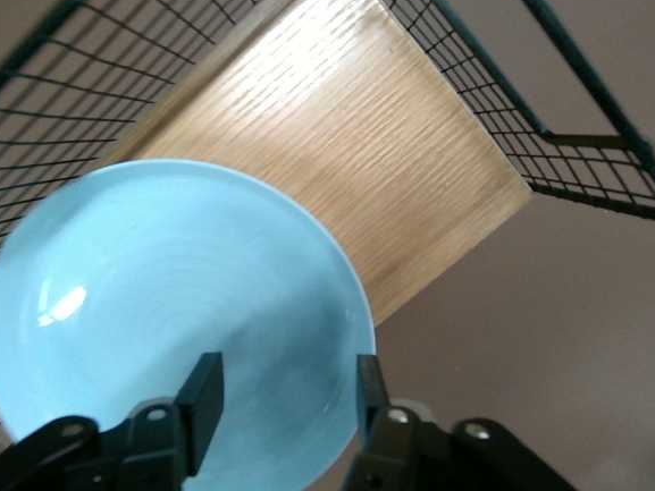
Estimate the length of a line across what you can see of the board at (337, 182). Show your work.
Real size ≈ 15.1 cm
Opposite edges: (212, 52), (431, 279)
Apparent size = √((431 - 212)² + (279 - 52)²) = 315 px
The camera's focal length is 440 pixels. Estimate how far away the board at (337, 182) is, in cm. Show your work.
Distance = focal length · real size / apparent size = 440 · 15.1 / 315 = 21.1 cm
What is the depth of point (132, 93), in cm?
35.6
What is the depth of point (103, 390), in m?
0.225
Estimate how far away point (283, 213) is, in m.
0.197
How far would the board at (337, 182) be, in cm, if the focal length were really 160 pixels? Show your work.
Distance = focal length · real size / apparent size = 160 · 15.1 / 315 = 7.7 cm
